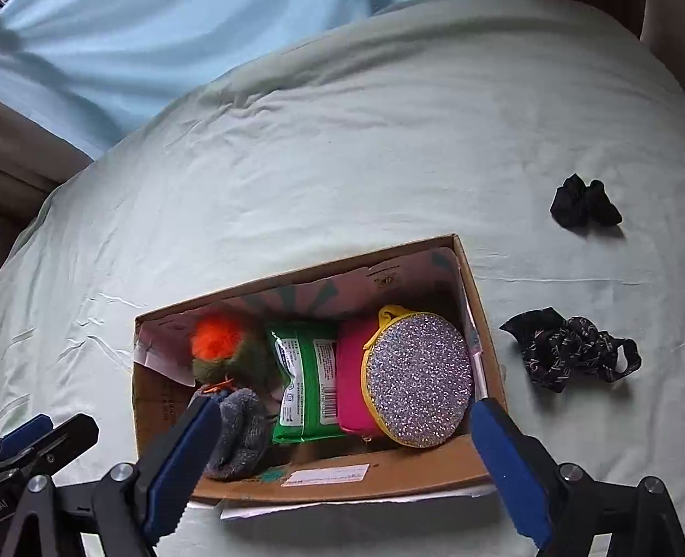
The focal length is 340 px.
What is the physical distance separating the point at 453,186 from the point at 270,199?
0.222 m

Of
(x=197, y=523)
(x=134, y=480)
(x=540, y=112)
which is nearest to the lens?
(x=134, y=480)

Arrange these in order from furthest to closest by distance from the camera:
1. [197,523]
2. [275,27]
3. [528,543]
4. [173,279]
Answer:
[275,27]
[173,279]
[197,523]
[528,543]

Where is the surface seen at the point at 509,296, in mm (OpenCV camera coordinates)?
(155, 14, 286)

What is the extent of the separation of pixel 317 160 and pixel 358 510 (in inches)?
15.71

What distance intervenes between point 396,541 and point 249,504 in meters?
0.140

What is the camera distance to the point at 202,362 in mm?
270

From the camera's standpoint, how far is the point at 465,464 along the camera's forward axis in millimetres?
183

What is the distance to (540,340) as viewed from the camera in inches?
9.30

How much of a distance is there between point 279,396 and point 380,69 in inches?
18.71

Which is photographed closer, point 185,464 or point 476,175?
point 185,464

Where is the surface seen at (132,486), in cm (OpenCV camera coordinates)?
(-5.6, 5.3, 6.2)

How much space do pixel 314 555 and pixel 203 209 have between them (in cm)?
45.9

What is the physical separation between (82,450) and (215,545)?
26.8 centimetres

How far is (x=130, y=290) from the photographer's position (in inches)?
17.74

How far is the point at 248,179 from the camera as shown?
17.47 inches

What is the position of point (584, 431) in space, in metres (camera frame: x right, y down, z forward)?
(0.216, 0.129, 0.217)

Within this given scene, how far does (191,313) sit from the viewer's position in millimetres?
287

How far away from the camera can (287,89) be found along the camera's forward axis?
490 mm

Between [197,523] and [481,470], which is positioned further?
[197,523]

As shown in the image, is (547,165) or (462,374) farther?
(547,165)

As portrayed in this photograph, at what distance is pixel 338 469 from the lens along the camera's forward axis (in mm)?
233

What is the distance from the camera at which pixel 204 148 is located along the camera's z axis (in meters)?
0.511
